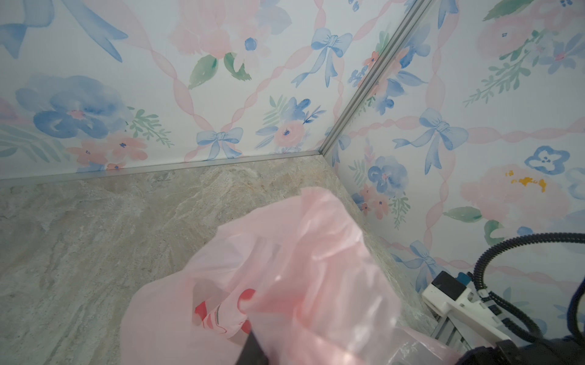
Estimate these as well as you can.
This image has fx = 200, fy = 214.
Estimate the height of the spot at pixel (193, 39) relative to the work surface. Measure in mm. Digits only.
308

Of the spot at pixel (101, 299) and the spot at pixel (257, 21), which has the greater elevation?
spot at pixel (257, 21)

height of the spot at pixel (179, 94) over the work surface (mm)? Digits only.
193

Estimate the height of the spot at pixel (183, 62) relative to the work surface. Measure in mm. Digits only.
263

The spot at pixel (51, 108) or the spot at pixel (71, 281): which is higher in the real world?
spot at pixel (51, 108)

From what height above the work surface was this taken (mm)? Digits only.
502

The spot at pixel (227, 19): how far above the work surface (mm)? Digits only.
358

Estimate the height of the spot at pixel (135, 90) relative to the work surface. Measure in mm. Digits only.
195

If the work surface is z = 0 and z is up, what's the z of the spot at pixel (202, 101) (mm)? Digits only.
181

